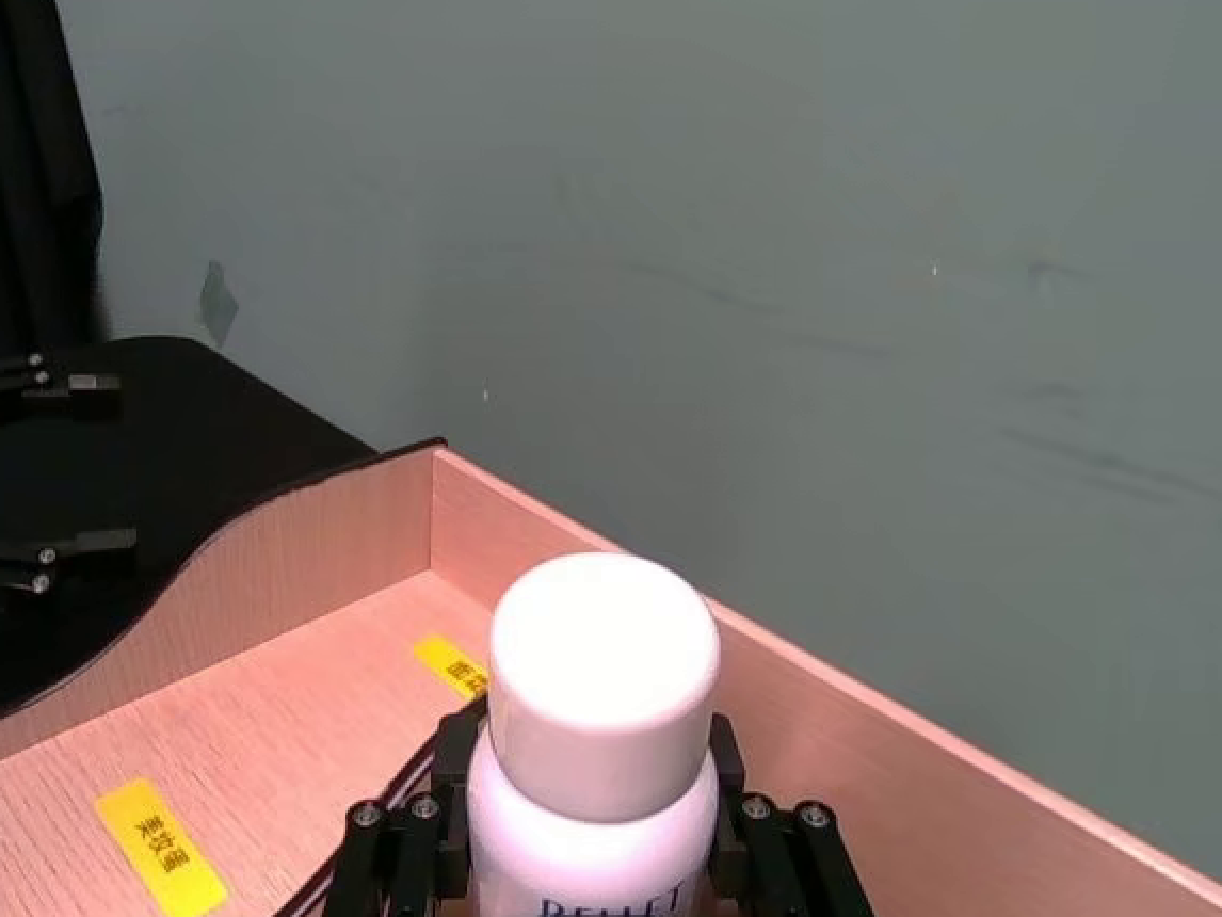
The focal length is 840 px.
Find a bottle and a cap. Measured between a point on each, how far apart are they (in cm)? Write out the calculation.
Bottle: pixel (589, 794), depth: about 11.9 cm
Cap: pixel (604, 655), depth: about 12.0 cm
Offset across the image: about 2.0 cm
Depth offset = 12.0 - 11.9 = 0.1 cm
Straight-line distance = sqrt(offset across the image^2 + depth offset^2) = sqrt(2.0^2 + 0.1^2) = 2.0 cm
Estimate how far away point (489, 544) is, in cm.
30.3
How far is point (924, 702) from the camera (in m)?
0.369
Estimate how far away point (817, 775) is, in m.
0.228
